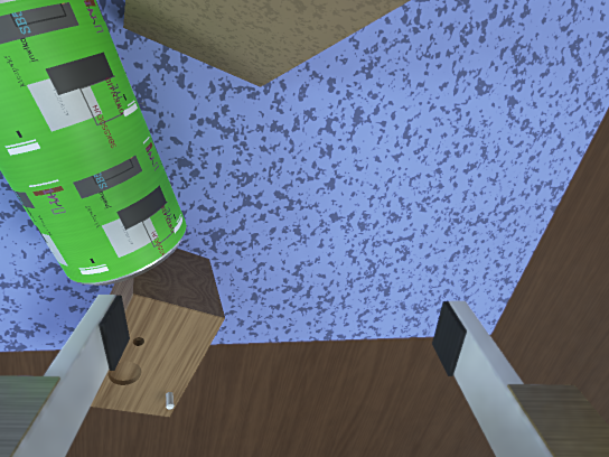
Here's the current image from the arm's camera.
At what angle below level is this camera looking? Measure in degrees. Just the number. 57
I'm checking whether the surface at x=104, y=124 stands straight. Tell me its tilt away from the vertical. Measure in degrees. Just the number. 53
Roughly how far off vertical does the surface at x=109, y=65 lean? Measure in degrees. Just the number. 26
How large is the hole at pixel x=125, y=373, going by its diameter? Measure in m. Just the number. 0.017
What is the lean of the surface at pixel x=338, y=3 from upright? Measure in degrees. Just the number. 18
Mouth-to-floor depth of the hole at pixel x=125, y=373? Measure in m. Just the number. 0.003
